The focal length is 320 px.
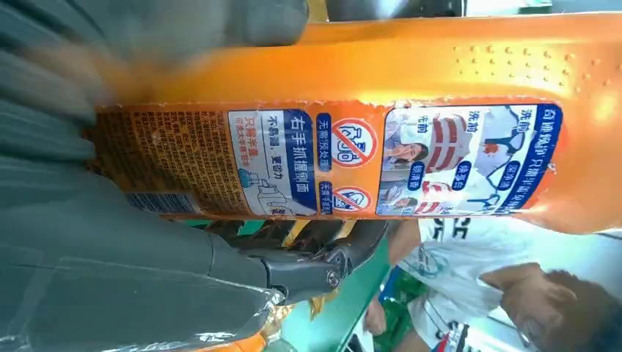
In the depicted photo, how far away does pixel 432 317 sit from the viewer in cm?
98.8

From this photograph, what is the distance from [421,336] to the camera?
3.308 feet

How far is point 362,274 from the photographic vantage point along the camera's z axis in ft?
2.51

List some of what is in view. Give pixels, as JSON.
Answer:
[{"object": "orange detergent bottle", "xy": [367, 147]}]
